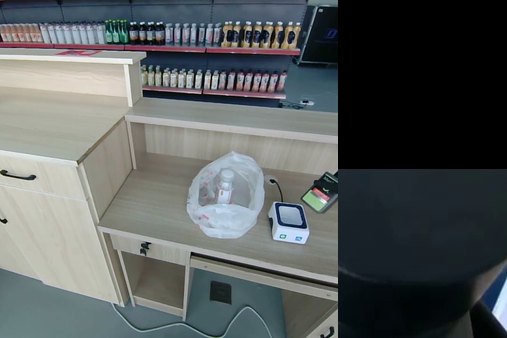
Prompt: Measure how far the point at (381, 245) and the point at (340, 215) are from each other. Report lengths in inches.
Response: 0.3

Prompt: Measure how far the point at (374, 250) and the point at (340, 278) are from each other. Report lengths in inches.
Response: 0.2

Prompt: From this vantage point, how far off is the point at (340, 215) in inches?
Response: 1.9

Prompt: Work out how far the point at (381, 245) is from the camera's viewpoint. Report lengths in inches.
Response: 1.9

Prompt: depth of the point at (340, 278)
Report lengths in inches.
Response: 1.9

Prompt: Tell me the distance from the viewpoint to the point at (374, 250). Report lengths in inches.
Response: 1.9

